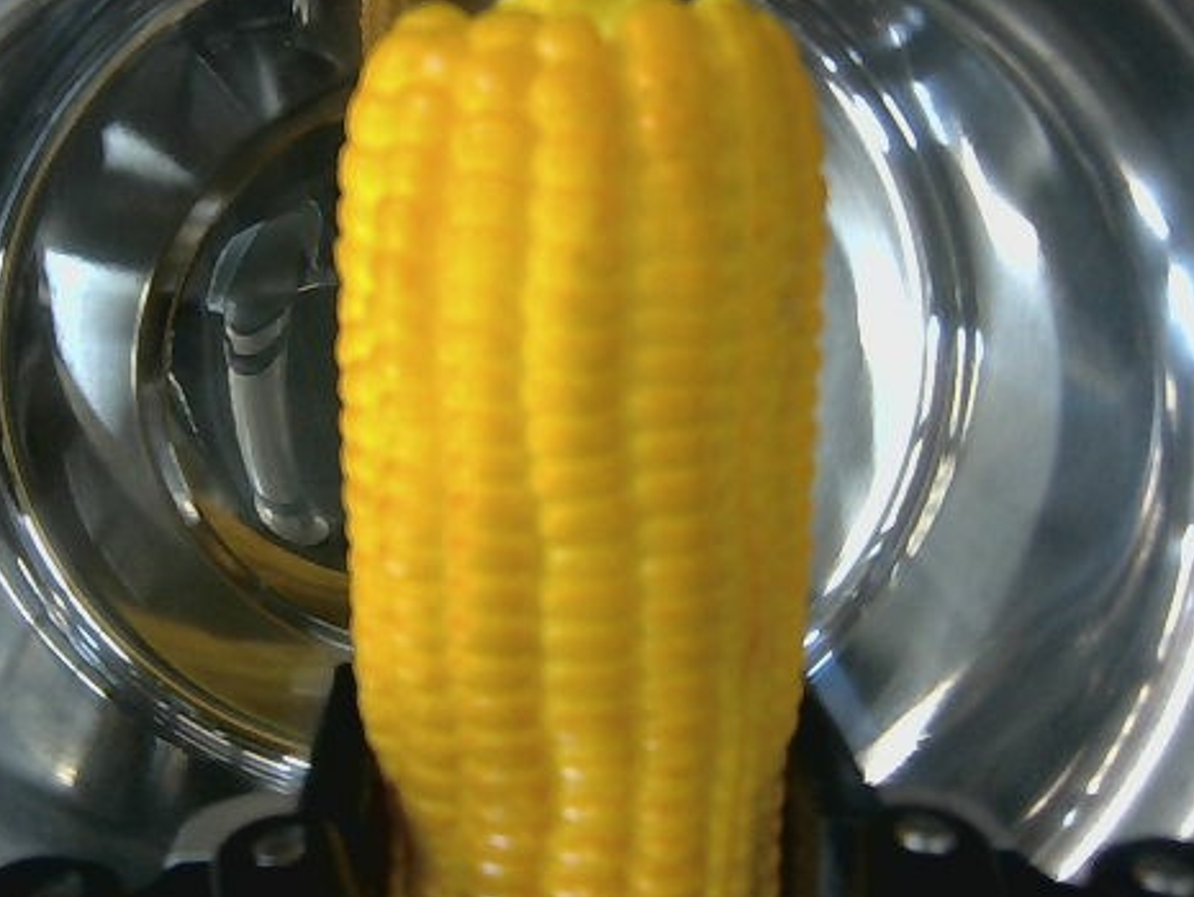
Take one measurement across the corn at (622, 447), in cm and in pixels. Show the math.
Actual size ≈ 4.8 cm
Edges: (345, 447), (812, 447)
Size in the image = 812 - 345 = 467 px
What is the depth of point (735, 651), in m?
0.118
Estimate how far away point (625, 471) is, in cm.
11.1
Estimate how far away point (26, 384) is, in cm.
22.3
